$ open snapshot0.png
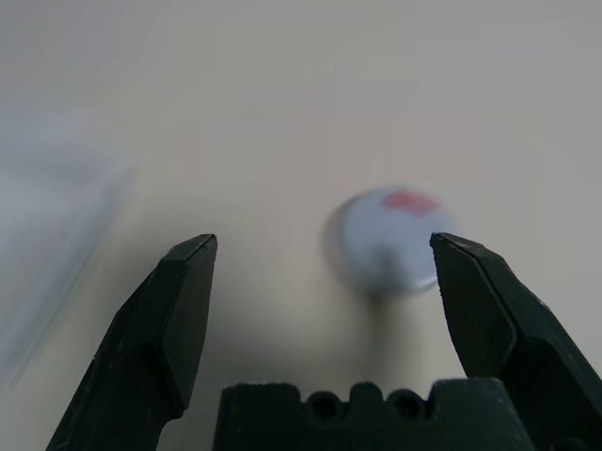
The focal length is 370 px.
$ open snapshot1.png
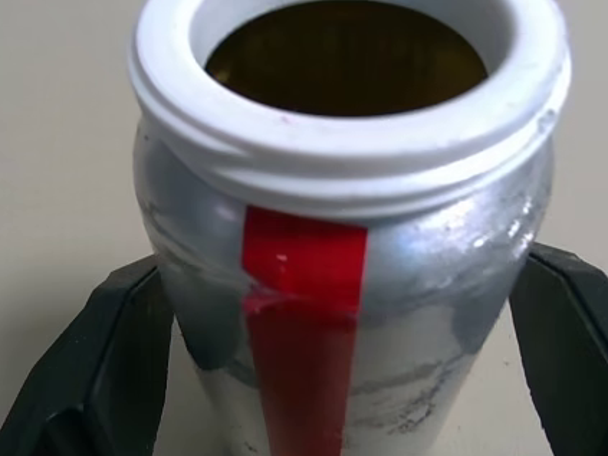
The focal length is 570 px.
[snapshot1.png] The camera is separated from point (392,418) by 0.095 meters.
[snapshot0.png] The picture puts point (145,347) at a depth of 0.077 meters.
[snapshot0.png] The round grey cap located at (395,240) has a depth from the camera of 0.159 meters.
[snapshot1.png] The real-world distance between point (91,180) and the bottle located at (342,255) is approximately 0.160 meters.
